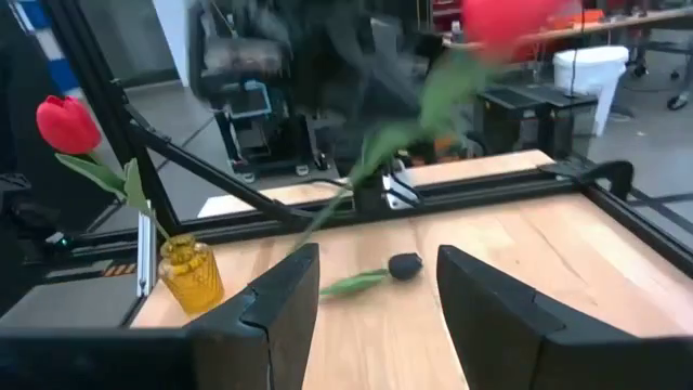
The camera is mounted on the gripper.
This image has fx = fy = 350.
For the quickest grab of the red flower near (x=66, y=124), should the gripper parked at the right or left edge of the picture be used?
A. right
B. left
B. left

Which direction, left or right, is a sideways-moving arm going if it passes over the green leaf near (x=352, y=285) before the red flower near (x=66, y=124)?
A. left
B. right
A. left

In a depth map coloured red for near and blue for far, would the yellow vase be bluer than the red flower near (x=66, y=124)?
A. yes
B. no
A. yes

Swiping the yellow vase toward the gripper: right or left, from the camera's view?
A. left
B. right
B. right

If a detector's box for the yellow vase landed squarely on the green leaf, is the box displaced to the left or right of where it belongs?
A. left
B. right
B. right

